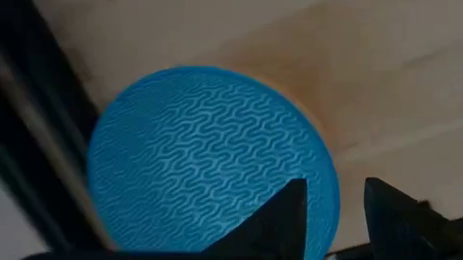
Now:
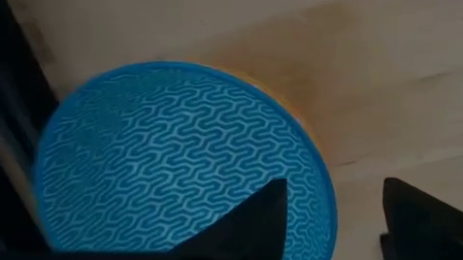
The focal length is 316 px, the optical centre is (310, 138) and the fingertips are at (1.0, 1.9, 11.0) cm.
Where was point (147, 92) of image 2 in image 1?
[170, 96]
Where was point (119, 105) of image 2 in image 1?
[148, 109]
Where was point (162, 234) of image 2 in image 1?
[194, 220]
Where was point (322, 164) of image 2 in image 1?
[325, 148]
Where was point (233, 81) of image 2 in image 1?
[241, 77]
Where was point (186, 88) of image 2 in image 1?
[203, 90]
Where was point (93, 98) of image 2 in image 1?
[126, 105]
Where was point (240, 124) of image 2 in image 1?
[253, 118]
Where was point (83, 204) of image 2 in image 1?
[127, 196]
